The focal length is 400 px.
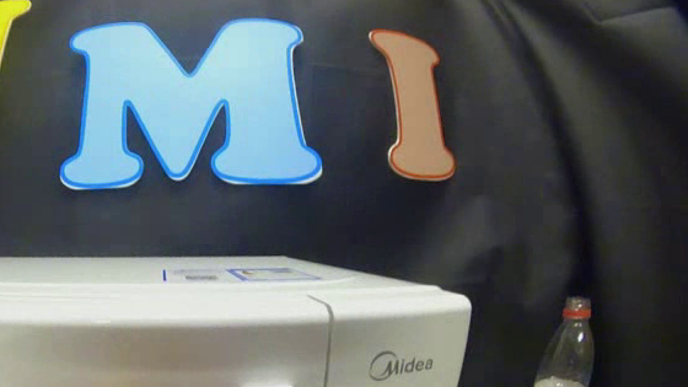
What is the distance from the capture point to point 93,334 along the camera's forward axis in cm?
9.9

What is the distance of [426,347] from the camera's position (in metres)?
0.153

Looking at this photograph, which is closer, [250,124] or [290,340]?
[290,340]

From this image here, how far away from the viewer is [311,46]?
0.571m

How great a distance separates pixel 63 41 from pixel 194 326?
550 mm

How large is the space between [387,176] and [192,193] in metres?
0.277

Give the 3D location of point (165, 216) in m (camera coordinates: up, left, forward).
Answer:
(-0.028, 0.208, 0.438)

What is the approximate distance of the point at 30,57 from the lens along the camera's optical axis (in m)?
0.411

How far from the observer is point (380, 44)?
635mm

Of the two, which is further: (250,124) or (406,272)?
(406,272)

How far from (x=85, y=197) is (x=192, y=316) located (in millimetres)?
386

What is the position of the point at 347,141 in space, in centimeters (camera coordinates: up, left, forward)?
(8.1, -0.8, 55.9)

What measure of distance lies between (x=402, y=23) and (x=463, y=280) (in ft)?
1.657

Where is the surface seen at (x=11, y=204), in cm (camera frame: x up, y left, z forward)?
(0.3, 39.0, 36.4)

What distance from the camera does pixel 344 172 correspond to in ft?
1.804

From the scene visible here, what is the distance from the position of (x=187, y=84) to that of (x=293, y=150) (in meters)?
0.167

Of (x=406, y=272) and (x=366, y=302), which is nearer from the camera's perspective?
(x=366, y=302)

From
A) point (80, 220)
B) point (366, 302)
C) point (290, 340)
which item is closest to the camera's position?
point (290, 340)

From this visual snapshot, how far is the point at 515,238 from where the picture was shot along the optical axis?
65.8 cm

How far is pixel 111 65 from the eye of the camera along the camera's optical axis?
0.449m

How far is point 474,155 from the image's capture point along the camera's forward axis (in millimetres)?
672

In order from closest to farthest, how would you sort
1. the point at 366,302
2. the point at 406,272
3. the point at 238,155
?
the point at 366,302 → the point at 238,155 → the point at 406,272

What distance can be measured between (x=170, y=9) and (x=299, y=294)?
551 millimetres
